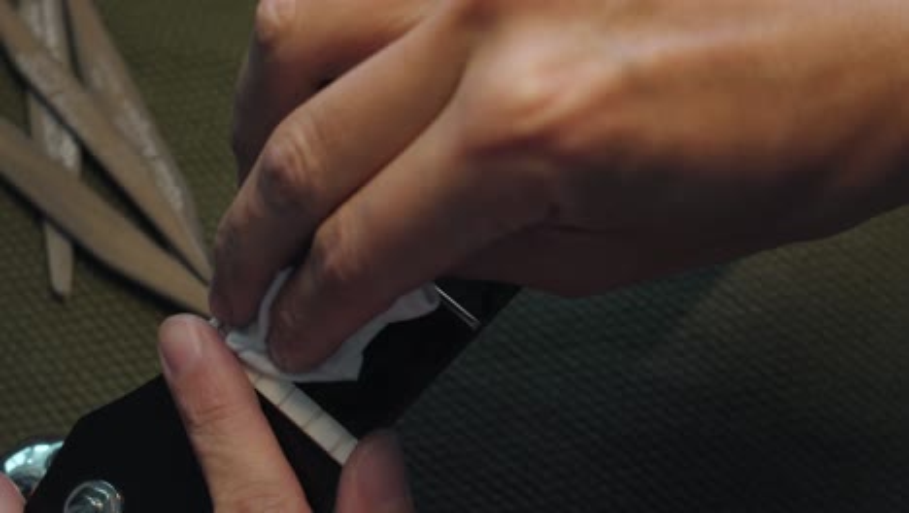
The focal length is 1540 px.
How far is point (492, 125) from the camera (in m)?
0.317
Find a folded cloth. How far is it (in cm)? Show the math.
Pixel: (344, 354)
Edges: (235, 352), (437, 306)
Size in the image = √((437 − 235)² + (352 − 306)²) = 207 px
Physical size ≈ 5.0 cm
Distance from the camera = focal length × physical size ÷ size in the image = 1540 × 5.0 ÷ 207 = 37.2 cm
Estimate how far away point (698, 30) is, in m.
0.317
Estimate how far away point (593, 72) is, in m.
0.315
